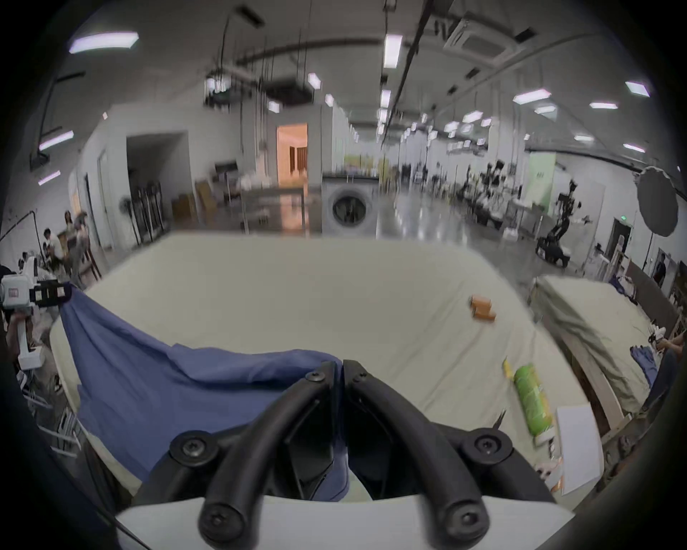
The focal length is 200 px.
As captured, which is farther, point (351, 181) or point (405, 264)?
point (351, 181)

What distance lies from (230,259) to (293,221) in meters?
2.987

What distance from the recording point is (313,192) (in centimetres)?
631.5

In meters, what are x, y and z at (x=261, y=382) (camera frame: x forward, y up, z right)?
(0.311, -0.189, -0.146)

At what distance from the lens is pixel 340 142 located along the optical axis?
6.566m

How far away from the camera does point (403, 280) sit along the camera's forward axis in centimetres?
67.5

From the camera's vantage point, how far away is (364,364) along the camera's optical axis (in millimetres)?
392

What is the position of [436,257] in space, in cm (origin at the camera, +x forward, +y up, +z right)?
(83.6, 7.8, 40.7)

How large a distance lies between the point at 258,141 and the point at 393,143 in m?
5.045

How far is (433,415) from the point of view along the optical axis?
28.3cm

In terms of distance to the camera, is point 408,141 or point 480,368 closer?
point 480,368

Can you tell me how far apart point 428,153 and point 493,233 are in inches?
202.06

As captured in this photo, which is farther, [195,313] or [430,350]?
[195,313]

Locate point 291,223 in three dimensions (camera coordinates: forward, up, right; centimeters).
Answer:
(343.4, 91.5, -92.3)

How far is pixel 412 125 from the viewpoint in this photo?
6341mm

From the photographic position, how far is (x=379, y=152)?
706.4 centimetres

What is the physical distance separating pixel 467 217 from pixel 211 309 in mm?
5709

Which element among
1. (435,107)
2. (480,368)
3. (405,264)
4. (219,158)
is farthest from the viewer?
(435,107)

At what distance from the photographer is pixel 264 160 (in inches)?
242.64

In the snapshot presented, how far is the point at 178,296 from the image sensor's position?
0.549 m

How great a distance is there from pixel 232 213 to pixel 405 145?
22.314 ft

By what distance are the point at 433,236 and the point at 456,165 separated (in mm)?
6114

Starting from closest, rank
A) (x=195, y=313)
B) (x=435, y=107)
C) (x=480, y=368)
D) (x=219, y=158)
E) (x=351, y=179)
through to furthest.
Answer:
1. (x=480, y=368)
2. (x=195, y=313)
3. (x=351, y=179)
4. (x=219, y=158)
5. (x=435, y=107)
